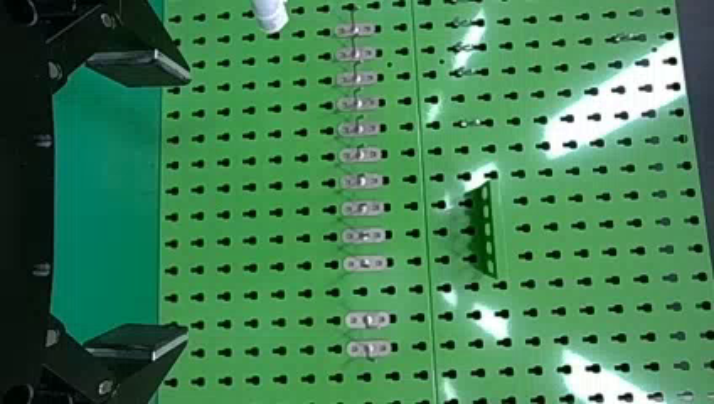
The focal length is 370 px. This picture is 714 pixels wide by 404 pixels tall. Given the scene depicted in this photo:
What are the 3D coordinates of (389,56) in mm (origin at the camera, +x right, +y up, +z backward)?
(59, 287, -697)

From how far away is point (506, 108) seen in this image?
67.8 cm

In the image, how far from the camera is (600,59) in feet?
2.231

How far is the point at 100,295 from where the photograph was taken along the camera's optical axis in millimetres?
542

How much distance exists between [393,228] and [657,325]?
491 millimetres

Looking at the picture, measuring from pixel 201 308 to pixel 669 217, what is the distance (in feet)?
2.830

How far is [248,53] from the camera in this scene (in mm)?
710

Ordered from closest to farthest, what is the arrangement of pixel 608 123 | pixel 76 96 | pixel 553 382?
1. pixel 76 96
2. pixel 553 382
3. pixel 608 123

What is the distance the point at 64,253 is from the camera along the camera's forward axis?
0.487 meters

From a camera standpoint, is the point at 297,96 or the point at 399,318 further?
the point at 297,96

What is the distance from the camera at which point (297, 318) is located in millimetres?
654

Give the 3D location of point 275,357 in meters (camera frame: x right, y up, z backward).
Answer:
(-0.149, -0.273, -0.649)

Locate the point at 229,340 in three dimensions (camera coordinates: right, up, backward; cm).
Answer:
(-23.4, -24.6, -65.6)

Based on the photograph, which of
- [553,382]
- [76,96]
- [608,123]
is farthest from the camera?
[608,123]

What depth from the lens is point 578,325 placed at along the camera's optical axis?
63.4 centimetres

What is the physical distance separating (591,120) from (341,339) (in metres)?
0.619

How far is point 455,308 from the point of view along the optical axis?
2.119ft

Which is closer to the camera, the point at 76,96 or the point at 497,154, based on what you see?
the point at 76,96

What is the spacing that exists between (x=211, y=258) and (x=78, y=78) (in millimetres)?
347

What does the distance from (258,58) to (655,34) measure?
0.759m

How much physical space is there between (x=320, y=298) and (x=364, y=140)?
30.2 cm

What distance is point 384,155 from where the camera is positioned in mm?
696

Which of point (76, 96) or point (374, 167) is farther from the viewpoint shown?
point (374, 167)
